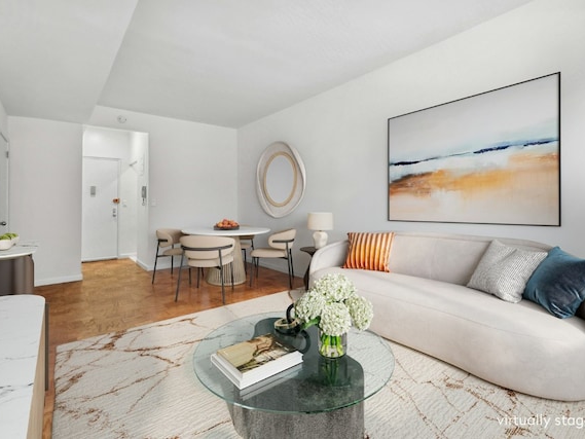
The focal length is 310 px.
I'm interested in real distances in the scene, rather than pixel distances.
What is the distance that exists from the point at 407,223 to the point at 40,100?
14.1ft

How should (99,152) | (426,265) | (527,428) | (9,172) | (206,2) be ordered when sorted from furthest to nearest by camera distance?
(99,152), (9,172), (426,265), (206,2), (527,428)

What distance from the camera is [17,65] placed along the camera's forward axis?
2622mm

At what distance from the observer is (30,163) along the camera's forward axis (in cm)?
407

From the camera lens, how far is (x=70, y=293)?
3.80 m

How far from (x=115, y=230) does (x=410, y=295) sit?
598 centimetres

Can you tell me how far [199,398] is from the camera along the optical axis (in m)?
1.73

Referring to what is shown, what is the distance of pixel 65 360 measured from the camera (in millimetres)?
2119

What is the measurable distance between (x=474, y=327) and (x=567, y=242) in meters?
1.10

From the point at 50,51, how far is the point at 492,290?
3791mm

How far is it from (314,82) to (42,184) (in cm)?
392

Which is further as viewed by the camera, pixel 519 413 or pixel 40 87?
pixel 40 87

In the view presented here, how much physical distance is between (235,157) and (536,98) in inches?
186

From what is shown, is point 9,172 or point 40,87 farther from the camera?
point 9,172

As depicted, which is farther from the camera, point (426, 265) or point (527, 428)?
point (426, 265)

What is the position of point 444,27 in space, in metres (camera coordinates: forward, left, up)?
(2.77, -1.33, 1.69)

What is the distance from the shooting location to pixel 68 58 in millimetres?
2490

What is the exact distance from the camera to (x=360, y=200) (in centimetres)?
381

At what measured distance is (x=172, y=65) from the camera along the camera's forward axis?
334 cm

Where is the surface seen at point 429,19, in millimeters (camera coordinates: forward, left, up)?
(2640, -1141, 1679)

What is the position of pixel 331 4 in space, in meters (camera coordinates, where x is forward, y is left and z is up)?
(2.42, -0.30, 1.66)

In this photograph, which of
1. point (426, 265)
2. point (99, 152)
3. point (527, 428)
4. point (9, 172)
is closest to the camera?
point (527, 428)

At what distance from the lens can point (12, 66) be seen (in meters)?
2.64
